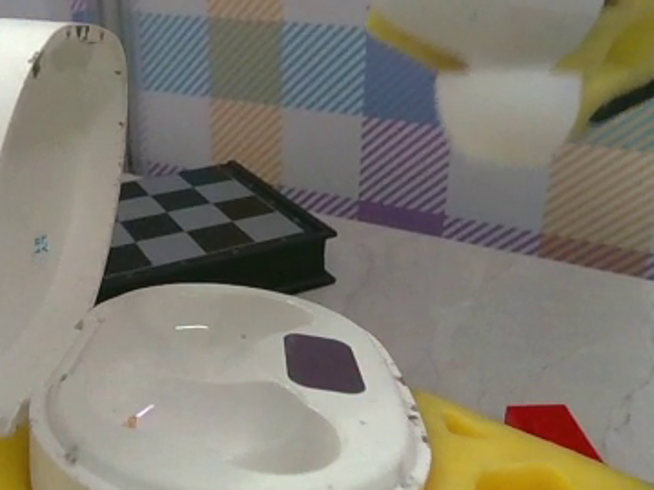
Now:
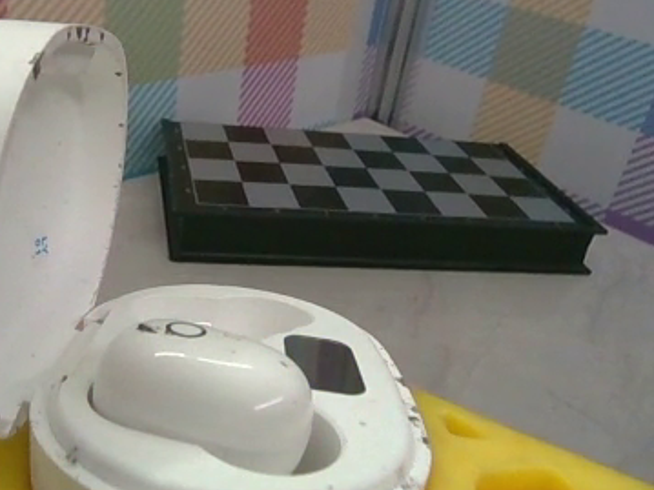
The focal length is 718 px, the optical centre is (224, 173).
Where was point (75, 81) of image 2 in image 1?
moved
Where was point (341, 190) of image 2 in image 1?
hidden
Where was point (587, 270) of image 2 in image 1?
[331, 278]
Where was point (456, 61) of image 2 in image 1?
[176, 85]
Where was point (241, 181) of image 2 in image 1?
out of view
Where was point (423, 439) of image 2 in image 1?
on the gripper
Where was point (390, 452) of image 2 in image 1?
on the gripper
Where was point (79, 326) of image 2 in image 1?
on the gripper
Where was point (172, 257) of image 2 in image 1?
out of view
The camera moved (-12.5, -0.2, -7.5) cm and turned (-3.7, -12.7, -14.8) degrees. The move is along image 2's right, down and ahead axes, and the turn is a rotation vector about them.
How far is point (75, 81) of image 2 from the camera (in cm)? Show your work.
Match in image 1: it moved, so can't triangulate
Depth ~ 9.1 cm
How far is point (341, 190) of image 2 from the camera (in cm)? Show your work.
Match in image 1: hidden, so can't triangulate
Depth ~ 59.2 cm
